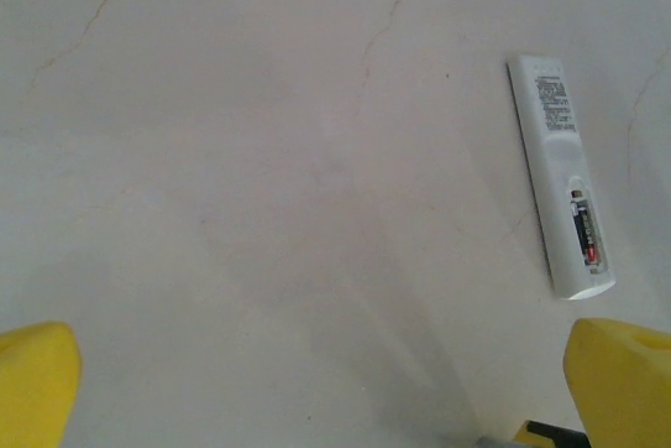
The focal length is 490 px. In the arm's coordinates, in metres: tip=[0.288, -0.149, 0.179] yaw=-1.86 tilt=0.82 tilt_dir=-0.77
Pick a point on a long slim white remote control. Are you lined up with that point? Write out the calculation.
Long slim white remote control: at (580, 269)
Going straight down, the gripper lands at: (171, 314)
Offset right in the image ≈ 0.273 m
Offset up in the image ≈ 0.023 m
Image right, in the arm's axes = (cos(yaw), sin(yaw)) = (cos(-1.86), sin(-1.86)) = (-0.285, -0.958)
Image up, in the arm's axes = (-sin(yaw), cos(yaw)) = (0.958, -0.285)
Move = offset right × image right + offset up × image up = 0.273 × (-0.285, -0.958) + 0.023 × (0.958, -0.285) = (-0.056, -0.268) m
New position = tip + move = (0.288, -0.149) + (-0.056, -0.268) = (0.232, -0.417) m
Length of the move = √((-0.056)² + (-0.268)²) = 0.274 m
Lined up (within 0.02 m)? 0.274 ≥ 0.02, so no
